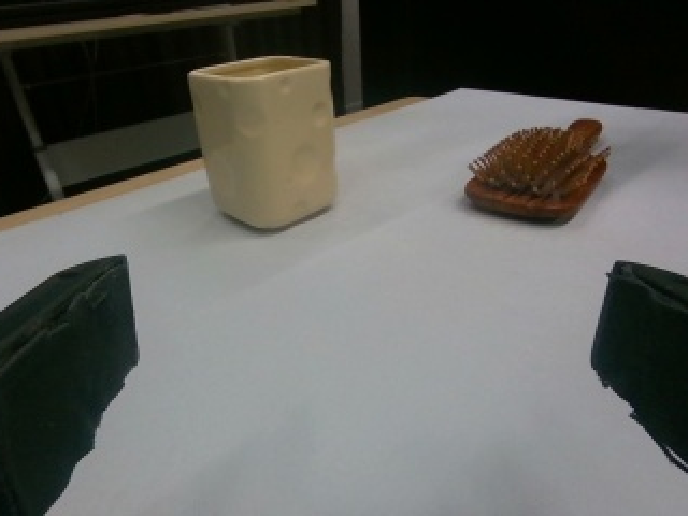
Has the cup at pixel (265, 138) got more than 7 inches of space between it and the camera? yes
which of pixel (652, 314) and the hairbrush at pixel (540, 170) does the camera see from farther away the hairbrush at pixel (540, 170)
Distance of pixel (566, 441) from the lens? 7.2 inches
how about pixel (115, 213), is it farther than 7.1 inches from the camera yes
what depth is pixel (319, 244) at 13.0 inches
